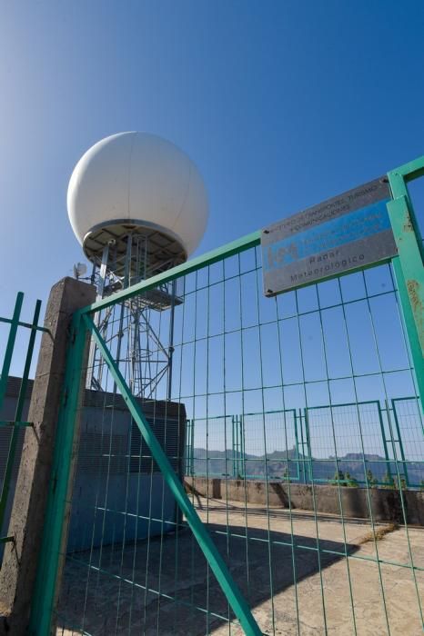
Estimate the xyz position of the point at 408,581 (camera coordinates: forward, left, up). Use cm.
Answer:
(371, -201, -270)

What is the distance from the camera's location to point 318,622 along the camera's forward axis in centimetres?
289

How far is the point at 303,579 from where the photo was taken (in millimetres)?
3834

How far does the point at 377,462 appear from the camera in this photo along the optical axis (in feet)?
5.12

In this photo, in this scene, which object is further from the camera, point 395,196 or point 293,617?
point 293,617

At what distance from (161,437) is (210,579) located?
2142mm

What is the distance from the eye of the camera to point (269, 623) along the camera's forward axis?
281 centimetres

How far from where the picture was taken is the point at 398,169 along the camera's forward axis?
1.41 m

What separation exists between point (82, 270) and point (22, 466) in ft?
32.5

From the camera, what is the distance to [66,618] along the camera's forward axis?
2986mm

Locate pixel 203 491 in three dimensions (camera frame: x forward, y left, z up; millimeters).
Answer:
(10594, 253, -5067)

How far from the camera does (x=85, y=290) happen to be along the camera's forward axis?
308 centimetres

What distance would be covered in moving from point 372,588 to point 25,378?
3.84 metres

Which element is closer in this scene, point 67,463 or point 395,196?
point 395,196

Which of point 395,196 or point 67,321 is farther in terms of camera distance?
point 67,321

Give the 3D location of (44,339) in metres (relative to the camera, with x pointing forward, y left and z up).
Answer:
(2.91, 1.35, -0.17)

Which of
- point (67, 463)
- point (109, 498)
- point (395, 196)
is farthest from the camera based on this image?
point (109, 498)

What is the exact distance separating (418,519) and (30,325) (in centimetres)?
738

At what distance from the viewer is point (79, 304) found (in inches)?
118

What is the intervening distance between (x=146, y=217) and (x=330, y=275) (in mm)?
9291

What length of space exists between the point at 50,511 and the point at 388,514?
6745 mm

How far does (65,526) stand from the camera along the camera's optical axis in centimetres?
244

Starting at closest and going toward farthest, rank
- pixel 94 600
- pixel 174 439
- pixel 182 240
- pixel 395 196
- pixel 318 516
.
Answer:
1. pixel 395 196
2. pixel 94 600
3. pixel 174 439
4. pixel 318 516
5. pixel 182 240
